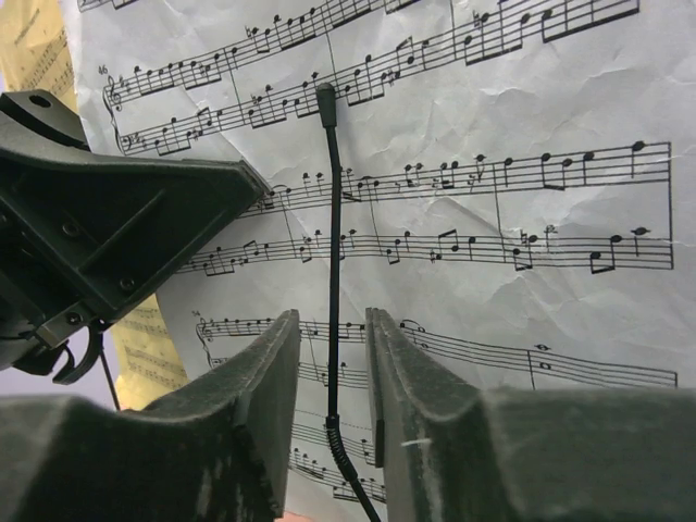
need to line the fingers up with the sheet at (516, 133), which way, left or right?
right
how far in front of the tool tip is the sheet at (516, 133), along the approach
Report lengths in inches.
0.5
